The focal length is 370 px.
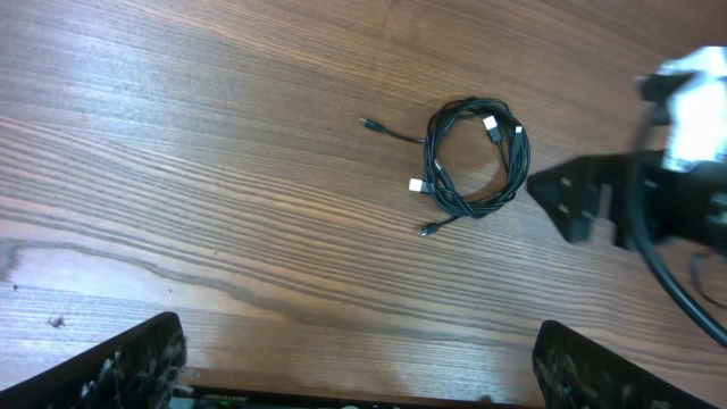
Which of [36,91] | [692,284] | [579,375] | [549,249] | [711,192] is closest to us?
[579,375]

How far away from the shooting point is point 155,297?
0.371 meters

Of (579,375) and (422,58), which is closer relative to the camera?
(579,375)

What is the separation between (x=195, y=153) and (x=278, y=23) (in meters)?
0.155

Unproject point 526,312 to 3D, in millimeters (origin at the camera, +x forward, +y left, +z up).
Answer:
(471, -208, -138)

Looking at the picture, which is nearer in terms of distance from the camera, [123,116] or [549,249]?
[123,116]

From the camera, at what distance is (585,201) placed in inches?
10.62

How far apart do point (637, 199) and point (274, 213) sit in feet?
1.032

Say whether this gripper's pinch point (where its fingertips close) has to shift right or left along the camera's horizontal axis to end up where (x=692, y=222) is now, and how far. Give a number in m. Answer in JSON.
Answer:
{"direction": "right", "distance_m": 0.214}

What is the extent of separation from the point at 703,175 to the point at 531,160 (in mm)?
218

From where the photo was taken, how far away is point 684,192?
0.788ft

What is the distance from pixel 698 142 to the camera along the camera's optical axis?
9.99 inches

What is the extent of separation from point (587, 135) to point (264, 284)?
43.3cm

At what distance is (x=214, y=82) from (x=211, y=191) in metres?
0.108

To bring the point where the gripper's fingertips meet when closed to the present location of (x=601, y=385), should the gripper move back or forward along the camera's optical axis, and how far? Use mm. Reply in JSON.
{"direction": "back", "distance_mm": 25}

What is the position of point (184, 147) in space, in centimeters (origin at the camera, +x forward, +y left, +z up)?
(36.2, 17.7, 5.7)

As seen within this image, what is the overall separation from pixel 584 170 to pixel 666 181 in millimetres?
51

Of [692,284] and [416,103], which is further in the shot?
[692,284]

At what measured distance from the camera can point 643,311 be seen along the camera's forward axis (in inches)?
20.25

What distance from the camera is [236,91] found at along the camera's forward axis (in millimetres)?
368

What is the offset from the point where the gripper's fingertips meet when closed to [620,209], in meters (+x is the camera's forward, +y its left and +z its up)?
(0.167, -0.185, 0.031)

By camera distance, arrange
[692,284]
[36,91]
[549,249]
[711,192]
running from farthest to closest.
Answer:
[692,284]
[549,249]
[36,91]
[711,192]

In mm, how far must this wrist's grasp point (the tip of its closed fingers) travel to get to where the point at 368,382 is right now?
381

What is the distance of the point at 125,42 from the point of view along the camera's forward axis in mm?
342

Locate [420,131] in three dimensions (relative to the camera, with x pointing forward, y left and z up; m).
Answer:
(0.414, -0.063, 0.083)

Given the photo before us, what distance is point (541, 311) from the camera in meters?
0.476

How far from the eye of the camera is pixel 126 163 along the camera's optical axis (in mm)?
352
